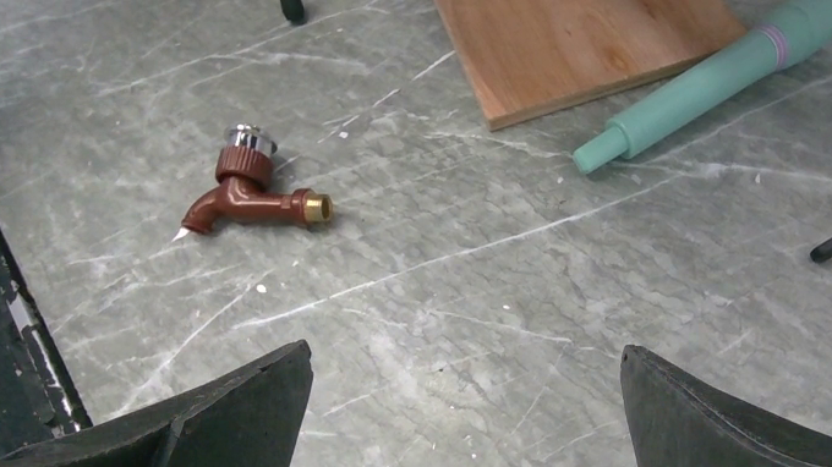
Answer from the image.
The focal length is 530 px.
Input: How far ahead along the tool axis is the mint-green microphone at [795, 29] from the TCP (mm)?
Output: Around 311mm
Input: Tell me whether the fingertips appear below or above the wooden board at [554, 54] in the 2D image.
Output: Below
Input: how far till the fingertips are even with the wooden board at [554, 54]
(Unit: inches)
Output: Around 13.4in
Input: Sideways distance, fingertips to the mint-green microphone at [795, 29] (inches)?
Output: Right 9.1in
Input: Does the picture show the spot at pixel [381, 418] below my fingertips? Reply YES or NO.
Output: YES
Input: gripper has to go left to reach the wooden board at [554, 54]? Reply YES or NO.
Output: NO
